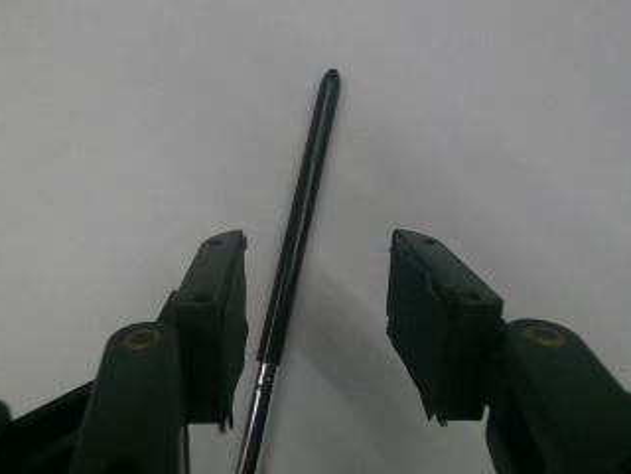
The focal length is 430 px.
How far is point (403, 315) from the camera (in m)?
0.093
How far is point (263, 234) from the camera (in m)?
0.143
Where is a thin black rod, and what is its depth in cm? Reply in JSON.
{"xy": [292, 253], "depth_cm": 13.9}
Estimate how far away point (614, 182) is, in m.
0.146
